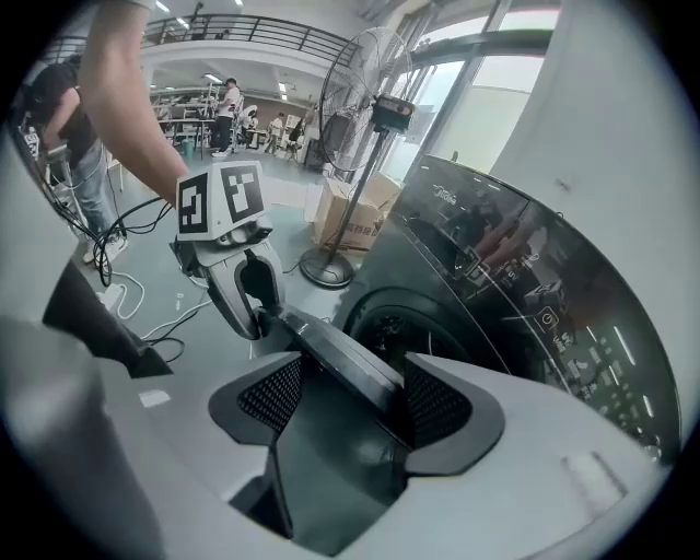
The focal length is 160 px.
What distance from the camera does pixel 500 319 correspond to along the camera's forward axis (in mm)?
124

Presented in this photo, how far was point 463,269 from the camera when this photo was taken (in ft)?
0.550

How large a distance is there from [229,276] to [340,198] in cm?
103.1

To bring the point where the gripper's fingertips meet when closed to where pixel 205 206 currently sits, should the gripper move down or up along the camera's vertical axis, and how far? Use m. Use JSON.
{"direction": "up", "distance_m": 0.109}

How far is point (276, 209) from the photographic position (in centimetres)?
155.4

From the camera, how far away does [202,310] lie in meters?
0.632

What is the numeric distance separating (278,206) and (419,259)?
5.839 ft

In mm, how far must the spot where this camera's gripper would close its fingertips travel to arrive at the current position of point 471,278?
155

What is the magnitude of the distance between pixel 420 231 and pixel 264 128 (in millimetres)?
6142

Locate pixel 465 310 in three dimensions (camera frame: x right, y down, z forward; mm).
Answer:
(128, 42, 161)

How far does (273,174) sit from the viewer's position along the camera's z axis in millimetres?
2453

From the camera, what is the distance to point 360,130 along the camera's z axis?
228.9 cm

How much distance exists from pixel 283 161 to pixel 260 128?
82.69 inches

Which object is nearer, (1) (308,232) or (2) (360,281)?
(2) (360,281)

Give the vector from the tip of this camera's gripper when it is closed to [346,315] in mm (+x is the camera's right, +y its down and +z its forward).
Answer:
(-6, 62, 331)

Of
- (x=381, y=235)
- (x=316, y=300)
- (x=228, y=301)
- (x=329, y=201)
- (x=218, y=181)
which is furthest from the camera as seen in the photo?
(x=329, y=201)

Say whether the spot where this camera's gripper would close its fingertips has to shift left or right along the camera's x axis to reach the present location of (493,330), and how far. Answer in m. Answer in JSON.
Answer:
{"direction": "right", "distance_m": 0.148}

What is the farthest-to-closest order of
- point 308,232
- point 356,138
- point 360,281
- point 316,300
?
1. point 356,138
2. point 308,232
3. point 316,300
4. point 360,281

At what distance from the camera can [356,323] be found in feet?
1.319

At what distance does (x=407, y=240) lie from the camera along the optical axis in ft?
0.835

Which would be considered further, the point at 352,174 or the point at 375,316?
the point at 352,174

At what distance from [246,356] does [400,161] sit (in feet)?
7.437

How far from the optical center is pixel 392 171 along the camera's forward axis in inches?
72.81

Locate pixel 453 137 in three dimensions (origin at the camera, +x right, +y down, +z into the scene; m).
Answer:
(0.894, -1.184, 1.060)

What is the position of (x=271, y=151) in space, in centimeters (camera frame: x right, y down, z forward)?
(-217.8, -334.6, 370.2)

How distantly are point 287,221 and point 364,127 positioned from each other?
7.339 feet
